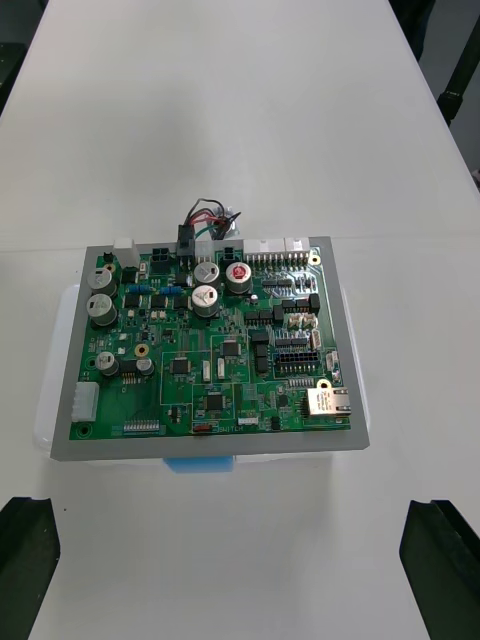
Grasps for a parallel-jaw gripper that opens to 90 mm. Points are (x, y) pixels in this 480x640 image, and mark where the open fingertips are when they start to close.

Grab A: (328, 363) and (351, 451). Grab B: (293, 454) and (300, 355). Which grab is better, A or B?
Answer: A

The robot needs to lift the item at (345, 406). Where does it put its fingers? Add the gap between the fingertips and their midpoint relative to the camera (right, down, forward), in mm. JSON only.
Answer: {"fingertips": [[320, 375], [328, 437]], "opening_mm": 39, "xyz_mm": [55, 52, 239]}

